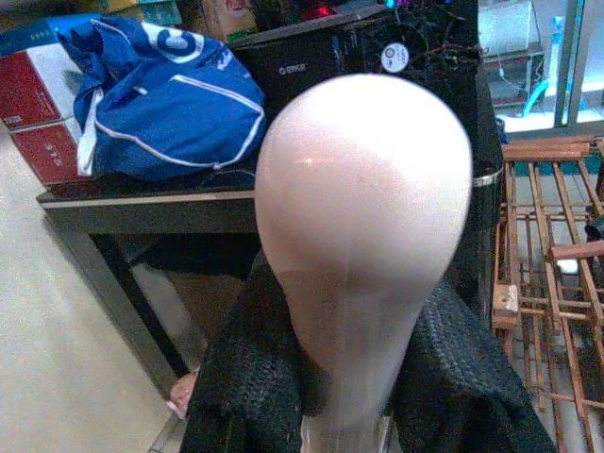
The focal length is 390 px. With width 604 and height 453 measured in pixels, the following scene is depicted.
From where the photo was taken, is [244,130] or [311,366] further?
[244,130]

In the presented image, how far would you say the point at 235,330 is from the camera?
0.211 ft

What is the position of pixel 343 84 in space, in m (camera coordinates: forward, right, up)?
(0.063, 0.007, 0.023)

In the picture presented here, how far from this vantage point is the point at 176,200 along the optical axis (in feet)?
1.807

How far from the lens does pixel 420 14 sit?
814 millimetres

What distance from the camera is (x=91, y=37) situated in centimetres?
55.4

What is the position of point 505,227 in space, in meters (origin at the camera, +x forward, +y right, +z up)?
(0.728, 0.385, -0.004)

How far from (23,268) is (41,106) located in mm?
299

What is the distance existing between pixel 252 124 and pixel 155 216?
8.01 inches

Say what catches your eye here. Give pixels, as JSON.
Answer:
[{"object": "light bulb", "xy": [363, 236]}]

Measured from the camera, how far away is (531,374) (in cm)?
68.9

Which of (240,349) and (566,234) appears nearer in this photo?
(240,349)

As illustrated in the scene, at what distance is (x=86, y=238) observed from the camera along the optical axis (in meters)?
0.700

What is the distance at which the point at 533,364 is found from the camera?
69.9 centimetres

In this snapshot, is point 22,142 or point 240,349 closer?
point 240,349

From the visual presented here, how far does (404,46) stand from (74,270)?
0.778m

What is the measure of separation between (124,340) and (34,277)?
248mm

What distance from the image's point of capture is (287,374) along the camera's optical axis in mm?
61
